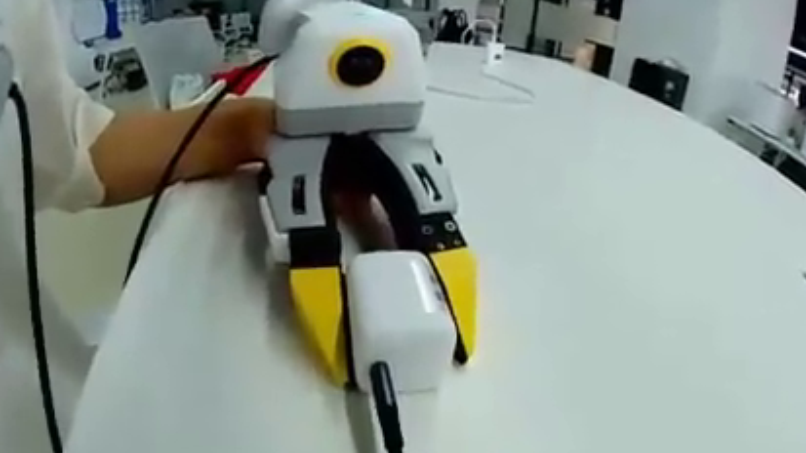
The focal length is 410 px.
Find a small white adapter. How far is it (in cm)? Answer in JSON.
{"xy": [403, 329], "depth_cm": 14.8}
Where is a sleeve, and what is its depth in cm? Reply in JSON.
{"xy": [69, 120], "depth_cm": 24.3}
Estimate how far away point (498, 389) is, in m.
0.16
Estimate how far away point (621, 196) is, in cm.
34.2
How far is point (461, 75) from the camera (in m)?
0.78
